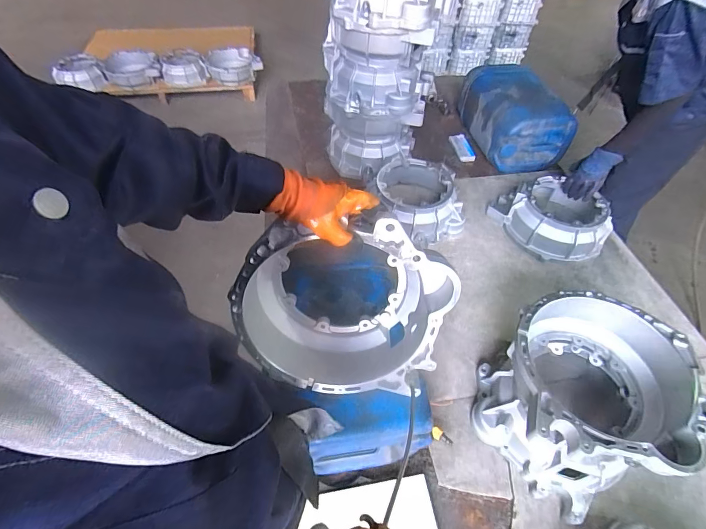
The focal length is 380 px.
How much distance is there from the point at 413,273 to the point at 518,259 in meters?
0.657

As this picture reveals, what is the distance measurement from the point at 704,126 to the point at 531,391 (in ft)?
3.107

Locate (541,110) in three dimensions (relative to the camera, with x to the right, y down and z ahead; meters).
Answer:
(0.662, -0.539, 1.319)

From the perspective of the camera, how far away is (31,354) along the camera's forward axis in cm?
14.0

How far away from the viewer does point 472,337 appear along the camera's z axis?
1.003 m

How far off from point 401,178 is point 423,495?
1010mm

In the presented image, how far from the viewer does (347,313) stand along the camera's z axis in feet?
2.531

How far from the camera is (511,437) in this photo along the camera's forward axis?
78.4 centimetres

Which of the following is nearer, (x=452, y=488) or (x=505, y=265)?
(x=452, y=488)

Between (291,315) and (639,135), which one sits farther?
(639,135)

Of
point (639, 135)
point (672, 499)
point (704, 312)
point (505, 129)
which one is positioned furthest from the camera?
point (704, 312)

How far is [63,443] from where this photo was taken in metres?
0.138

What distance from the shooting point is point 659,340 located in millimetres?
741

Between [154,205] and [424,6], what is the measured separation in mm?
1014

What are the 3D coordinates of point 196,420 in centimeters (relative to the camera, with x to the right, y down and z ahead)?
(-7.8, 7.7, 18.6)

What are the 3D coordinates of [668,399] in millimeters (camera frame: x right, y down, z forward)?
(613, 263, 731)

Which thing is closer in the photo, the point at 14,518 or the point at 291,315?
the point at 14,518

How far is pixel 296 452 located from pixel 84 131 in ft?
1.065

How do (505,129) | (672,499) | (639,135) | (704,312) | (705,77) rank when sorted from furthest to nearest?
1. (704,312)
2. (505,129)
3. (639,135)
4. (705,77)
5. (672,499)

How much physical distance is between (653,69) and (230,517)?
3.813ft

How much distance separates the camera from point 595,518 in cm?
74.5

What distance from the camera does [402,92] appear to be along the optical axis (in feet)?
4.065

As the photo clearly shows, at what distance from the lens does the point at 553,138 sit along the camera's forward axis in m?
1.351
